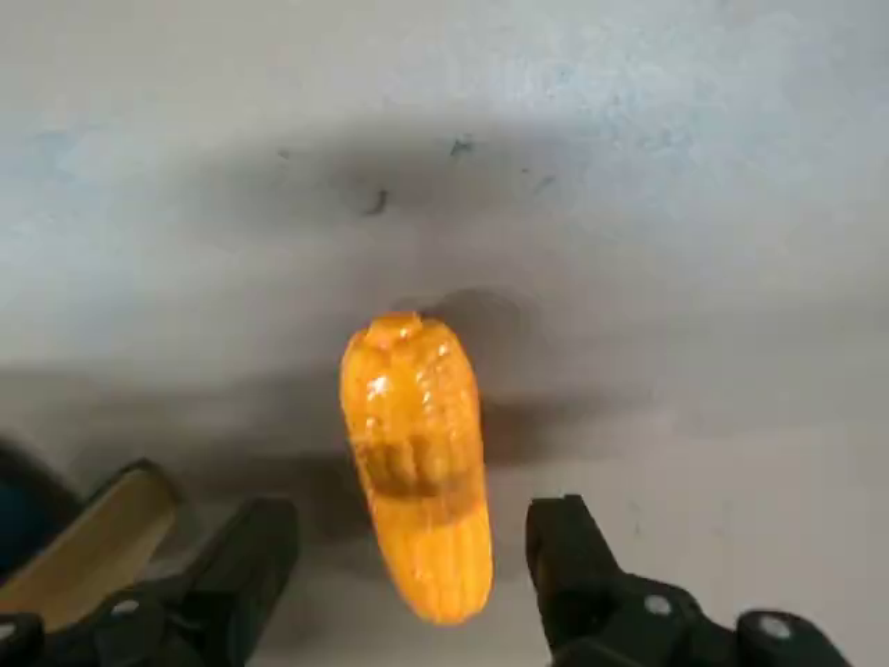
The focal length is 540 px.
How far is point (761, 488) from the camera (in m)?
0.214
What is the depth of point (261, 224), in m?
0.196
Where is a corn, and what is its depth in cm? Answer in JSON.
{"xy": [409, 395], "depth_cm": 16.7}
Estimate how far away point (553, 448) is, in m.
0.216
